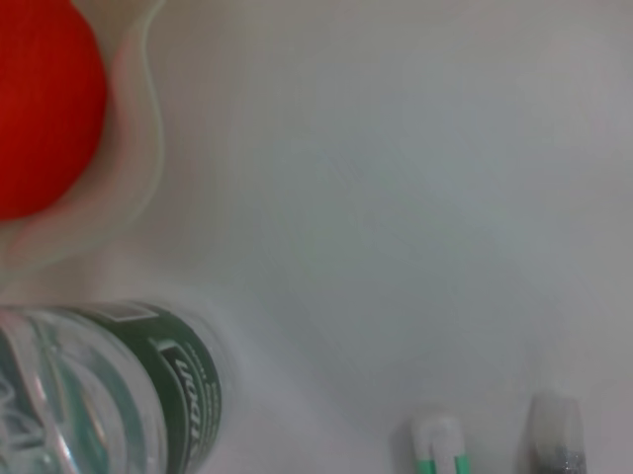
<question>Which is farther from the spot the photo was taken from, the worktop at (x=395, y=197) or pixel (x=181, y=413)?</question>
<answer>The worktop at (x=395, y=197).</answer>
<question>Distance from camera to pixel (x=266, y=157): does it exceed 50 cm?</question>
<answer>No.</answer>
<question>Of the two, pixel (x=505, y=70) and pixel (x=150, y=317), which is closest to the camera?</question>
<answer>Pixel (x=150, y=317).</answer>
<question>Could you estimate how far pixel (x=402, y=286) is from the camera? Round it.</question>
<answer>20 cm.</answer>
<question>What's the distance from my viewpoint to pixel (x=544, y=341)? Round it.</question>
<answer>19 cm.</answer>
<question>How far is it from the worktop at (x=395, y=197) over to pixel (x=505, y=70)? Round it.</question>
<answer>6 cm.</answer>
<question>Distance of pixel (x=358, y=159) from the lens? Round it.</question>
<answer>20 cm.</answer>
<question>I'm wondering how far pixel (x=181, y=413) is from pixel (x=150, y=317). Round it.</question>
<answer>3 cm.</answer>
